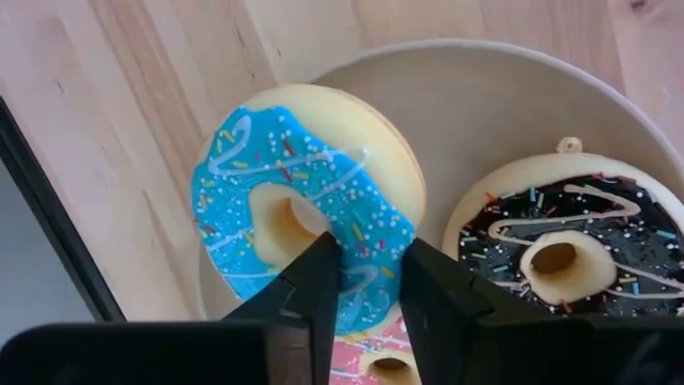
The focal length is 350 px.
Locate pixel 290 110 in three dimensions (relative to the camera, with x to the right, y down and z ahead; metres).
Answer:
(-0.013, -0.022, 0.094)

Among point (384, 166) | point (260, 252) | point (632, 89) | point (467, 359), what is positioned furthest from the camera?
point (632, 89)

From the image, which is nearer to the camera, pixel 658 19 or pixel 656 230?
pixel 656 230

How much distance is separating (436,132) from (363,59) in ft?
0.143

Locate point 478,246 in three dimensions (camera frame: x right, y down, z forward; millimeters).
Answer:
(50, 20, 127)

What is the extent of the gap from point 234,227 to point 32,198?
0.161 m

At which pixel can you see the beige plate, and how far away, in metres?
(481, 65), 0.141 metres

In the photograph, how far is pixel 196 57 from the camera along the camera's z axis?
0.159 meters

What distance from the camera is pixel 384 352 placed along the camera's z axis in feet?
0.459

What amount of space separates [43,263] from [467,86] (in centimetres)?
25.2

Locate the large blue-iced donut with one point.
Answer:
(305, 204)

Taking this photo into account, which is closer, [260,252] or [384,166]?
[384,166]

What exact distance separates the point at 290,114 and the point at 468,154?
8.3cm

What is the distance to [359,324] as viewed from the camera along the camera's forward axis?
0.335 ft

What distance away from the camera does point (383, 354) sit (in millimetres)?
141

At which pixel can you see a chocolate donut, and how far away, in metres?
(557, 258), 0.132 metres

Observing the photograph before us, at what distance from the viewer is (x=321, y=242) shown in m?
0.096

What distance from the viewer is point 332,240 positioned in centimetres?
9.7

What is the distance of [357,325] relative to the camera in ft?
0.337

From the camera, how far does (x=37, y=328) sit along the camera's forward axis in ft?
0.113
